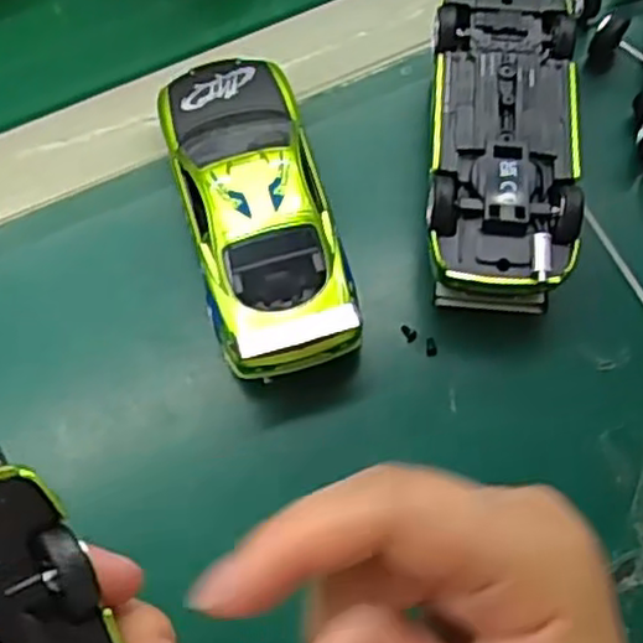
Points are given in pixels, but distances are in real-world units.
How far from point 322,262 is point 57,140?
13.2 cm

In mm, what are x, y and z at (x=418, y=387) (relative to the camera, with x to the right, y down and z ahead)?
(36, 25, 319)

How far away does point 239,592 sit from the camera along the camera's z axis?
17.2cm

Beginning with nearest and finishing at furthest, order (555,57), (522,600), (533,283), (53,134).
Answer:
(522,600) < (533,283) < (555,57) < (53,134)

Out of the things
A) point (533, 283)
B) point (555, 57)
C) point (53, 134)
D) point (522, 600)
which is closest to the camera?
point (522, 600)

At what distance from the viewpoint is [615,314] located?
0.326 m

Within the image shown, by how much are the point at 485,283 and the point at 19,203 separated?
0.617 feet

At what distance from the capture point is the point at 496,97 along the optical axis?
316 mm

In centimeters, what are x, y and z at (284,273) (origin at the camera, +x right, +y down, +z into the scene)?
(-1.3, -1.7, 30.8)

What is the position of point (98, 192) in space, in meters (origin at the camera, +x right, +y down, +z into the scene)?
(-0.090, -0.052, 0.352)

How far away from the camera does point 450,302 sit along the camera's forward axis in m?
0.320

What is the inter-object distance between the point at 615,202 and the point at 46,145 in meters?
0.233

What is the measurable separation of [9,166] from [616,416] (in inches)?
10.12

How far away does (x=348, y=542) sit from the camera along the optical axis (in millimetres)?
170

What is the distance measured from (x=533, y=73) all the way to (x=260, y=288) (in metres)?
0.129

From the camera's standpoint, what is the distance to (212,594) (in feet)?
0.567

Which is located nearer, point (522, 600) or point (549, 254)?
point (522, 600)

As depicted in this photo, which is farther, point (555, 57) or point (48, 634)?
point (555, 57)

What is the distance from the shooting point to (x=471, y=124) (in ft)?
1.023

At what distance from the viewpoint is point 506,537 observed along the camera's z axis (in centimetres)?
17.0

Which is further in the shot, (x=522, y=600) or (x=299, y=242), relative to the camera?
(x=299, y=242)

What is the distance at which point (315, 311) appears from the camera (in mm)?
293

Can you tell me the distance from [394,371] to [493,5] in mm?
145
